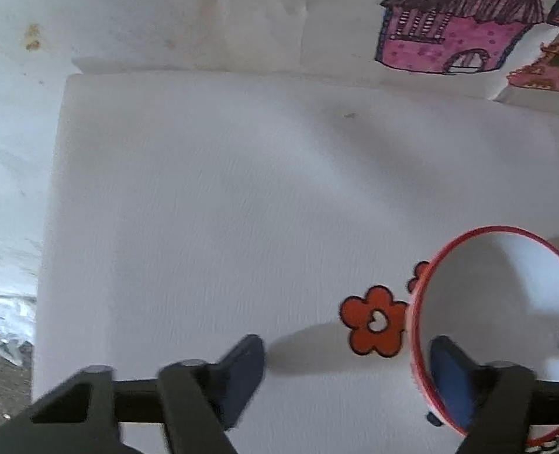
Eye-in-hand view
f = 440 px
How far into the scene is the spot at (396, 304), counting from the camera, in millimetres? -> It's 184 millimetres away.
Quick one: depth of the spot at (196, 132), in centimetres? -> About 20.6 centimetres from the camera.
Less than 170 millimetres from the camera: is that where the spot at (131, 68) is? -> No.
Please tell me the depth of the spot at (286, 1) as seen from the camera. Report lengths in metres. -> It's 0.182 metres away.
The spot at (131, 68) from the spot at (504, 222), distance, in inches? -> Looks like 8.4 inches.
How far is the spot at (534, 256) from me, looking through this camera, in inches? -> 6.4 inches, roughly.
